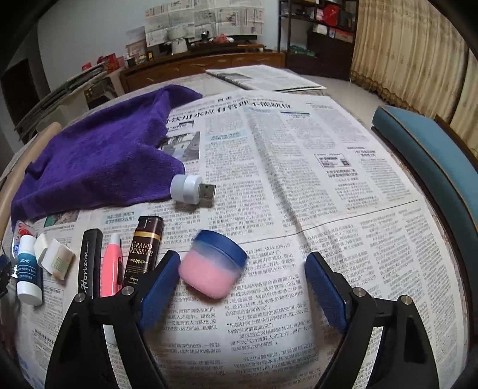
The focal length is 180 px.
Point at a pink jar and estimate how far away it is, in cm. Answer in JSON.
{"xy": [213, 264], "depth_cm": 9.5}
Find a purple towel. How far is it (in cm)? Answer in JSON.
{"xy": [130, 162], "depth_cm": 13.7}
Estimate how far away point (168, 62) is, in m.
1.402
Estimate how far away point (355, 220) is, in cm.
13.2
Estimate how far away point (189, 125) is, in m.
0.231
